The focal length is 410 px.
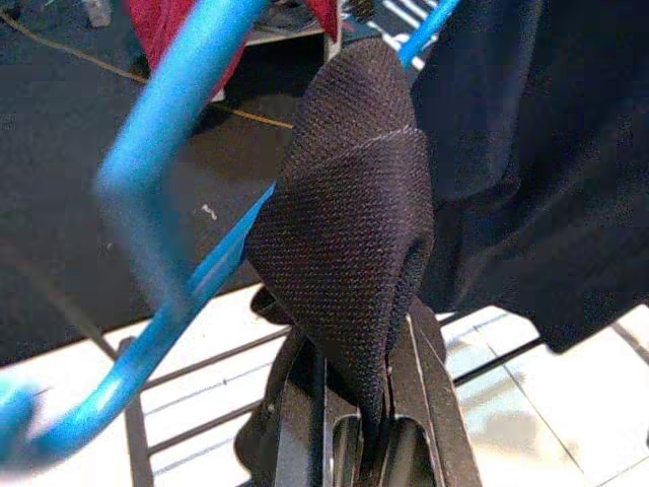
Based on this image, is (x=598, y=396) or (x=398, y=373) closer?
(x=398, y=373)

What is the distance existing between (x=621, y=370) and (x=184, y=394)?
89.6 cm

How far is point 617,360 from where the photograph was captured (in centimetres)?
87.0

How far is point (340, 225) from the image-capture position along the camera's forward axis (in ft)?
0.209

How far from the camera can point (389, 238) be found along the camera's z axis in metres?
0.061

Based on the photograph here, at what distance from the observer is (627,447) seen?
2.511 feet

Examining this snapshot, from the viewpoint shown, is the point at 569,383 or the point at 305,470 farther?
the point at 569,383

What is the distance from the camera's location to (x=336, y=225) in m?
0.064

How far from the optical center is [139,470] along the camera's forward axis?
662 millimetres

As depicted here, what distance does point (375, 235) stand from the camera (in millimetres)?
62

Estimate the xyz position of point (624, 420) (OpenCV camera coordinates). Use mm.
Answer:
(580, 358, 795)

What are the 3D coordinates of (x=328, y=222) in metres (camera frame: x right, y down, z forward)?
(0.000, -0.003, 0.065)

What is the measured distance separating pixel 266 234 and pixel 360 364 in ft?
0.087

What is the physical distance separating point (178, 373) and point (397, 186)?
2.679 ft

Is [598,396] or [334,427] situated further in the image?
[598,396]

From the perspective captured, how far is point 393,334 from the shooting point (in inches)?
2.74

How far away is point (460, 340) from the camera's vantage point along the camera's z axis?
0.879 m

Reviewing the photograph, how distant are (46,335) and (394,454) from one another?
0.986 m

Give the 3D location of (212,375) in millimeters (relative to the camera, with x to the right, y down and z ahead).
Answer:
(-226, 267, 792)

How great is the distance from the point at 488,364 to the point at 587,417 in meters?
0.208
